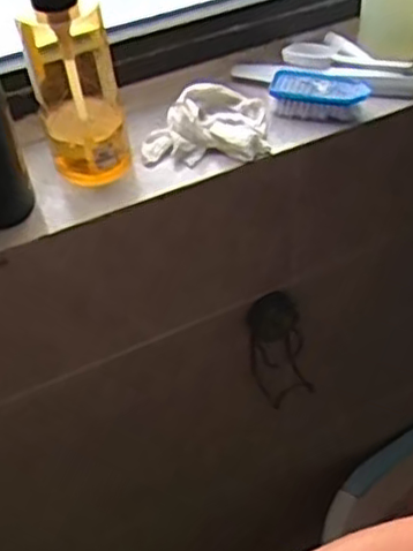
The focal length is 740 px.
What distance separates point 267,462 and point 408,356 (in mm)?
294

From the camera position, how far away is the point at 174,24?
73.9 centimetres

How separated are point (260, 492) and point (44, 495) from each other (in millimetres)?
441

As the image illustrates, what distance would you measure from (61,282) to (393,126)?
360 mm

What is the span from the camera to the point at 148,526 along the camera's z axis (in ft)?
3.696

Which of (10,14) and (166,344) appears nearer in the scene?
(10,14)

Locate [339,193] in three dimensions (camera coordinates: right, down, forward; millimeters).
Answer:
(144, -88, 798)

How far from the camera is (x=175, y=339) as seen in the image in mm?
826

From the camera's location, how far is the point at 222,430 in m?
1.043

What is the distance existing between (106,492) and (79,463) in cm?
10.5

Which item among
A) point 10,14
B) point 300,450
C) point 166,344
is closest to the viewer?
point 10,14

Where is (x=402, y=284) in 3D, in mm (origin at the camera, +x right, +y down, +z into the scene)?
(273, 13, 1018)

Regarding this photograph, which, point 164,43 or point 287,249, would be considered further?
point 287,249

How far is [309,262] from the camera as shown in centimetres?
87.3

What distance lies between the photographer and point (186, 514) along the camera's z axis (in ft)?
3.820

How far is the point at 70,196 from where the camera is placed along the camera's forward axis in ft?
2.267

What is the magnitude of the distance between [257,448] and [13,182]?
67.0 centimetres

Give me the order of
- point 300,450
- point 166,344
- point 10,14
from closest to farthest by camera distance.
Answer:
1. point 10,14
2. point 166,344
3. point 300,450

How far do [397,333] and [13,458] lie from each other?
599 millimetres

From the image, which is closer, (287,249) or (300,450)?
(287,249)

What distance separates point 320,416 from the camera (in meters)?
1.195

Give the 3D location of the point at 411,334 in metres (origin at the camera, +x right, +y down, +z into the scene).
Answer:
(0.325, 0.095, 1.150)

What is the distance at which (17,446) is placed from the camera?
0.840 metres
